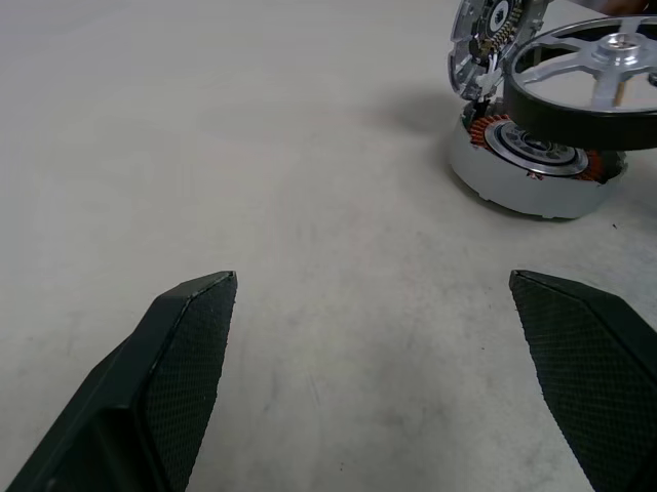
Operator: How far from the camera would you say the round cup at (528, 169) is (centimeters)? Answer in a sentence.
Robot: The range from the camera to the round cup at (528, 169) is 16.8 centimeters.
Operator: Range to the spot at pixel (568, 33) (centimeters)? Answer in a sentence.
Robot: The spot at pixel (568, 33) lies at roughly 17.7 centimeters from the camera.
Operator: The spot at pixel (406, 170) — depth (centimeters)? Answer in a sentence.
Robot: The spot at pixel (406, 170) has a depth from the camera of 19.5 centimeters.
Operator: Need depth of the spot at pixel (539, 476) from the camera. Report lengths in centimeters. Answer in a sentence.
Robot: In this image, the depth of the spot at pixel (539, 476) is roughly 10.2 centimeters.
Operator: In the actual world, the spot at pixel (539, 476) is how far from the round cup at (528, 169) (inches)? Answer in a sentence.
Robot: The real-world distance between the spot at pixel (539, 476) and the round cup at (528, 169) is approximately 4.5 inches.
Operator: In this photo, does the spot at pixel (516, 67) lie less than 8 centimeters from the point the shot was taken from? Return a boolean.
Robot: false
